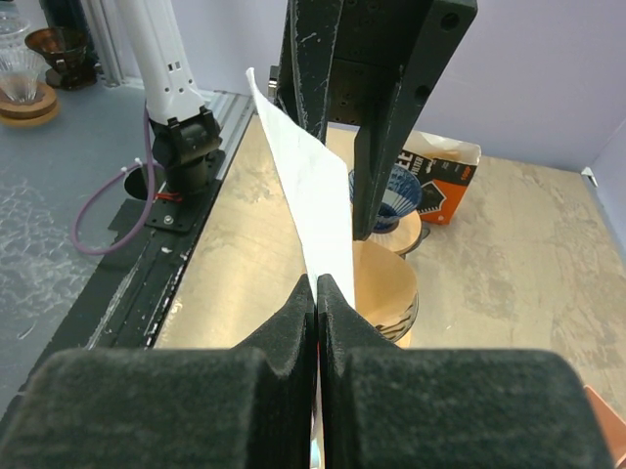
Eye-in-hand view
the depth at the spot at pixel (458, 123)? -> 80.2 centimeters
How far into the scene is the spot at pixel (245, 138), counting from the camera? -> 74.7 centimeters
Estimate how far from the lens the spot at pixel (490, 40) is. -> 67.7 centimeters
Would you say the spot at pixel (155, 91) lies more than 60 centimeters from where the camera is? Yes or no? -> no
